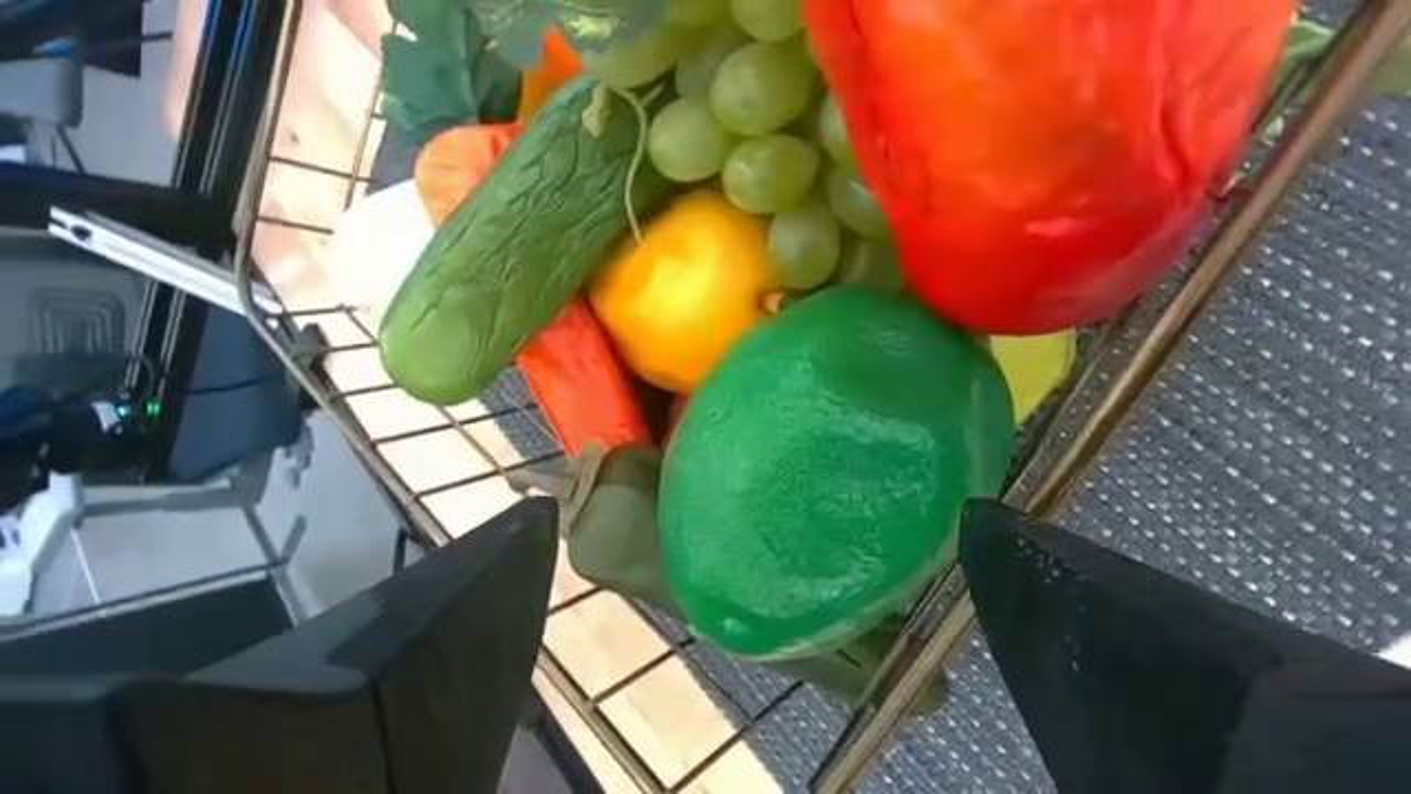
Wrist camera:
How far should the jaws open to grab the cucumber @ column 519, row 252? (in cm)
Around 3.3cm
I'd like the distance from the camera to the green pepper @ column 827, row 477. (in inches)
Around 4.9in
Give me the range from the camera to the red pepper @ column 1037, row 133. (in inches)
Around 3.6in
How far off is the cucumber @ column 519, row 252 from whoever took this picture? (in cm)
Around 16.7cm
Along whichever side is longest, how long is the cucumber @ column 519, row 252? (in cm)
Around 8.4cm
